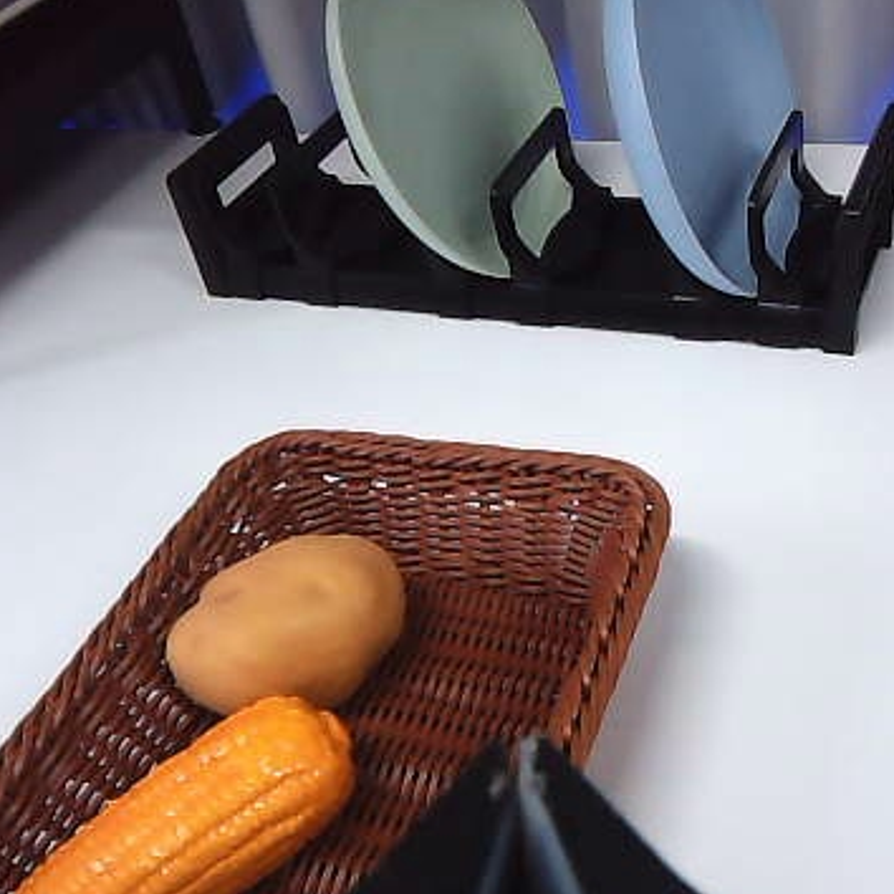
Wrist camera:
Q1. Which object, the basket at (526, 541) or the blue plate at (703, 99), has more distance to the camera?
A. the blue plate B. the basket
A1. A

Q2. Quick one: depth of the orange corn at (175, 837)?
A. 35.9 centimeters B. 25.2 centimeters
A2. A

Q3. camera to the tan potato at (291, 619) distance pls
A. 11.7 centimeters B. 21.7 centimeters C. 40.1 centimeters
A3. C

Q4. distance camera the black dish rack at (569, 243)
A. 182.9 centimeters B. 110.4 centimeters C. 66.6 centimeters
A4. C

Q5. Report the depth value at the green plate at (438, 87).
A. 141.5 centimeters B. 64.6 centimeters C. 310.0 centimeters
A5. B

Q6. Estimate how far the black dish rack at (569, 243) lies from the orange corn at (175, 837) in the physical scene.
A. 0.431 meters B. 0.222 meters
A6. A

